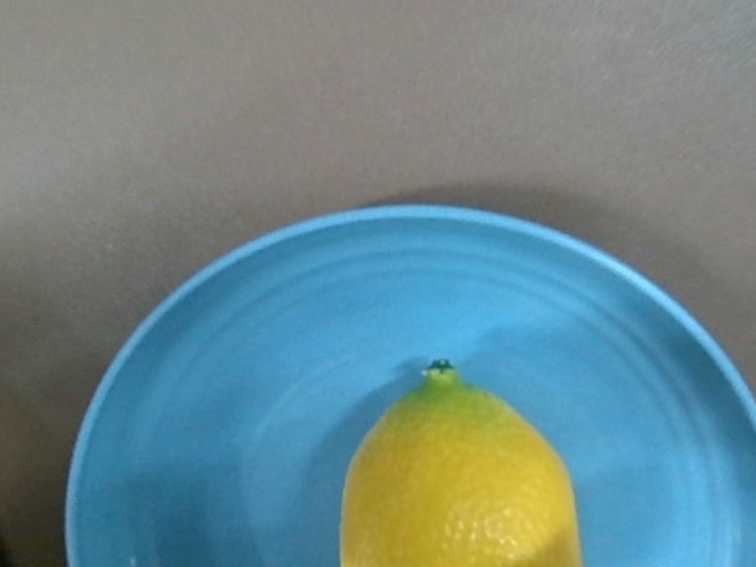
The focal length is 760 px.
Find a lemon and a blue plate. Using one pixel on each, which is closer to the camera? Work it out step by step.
Lemon: at (458, 527), depth ≈ 16.6 cm
Blue plate: at (232, 410), depth ≈ 21.5 cm
Comparison: 16.6 < 21.5
Answer: lemon
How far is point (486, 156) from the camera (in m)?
0.207
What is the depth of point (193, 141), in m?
0.211
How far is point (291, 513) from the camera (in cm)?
22.4
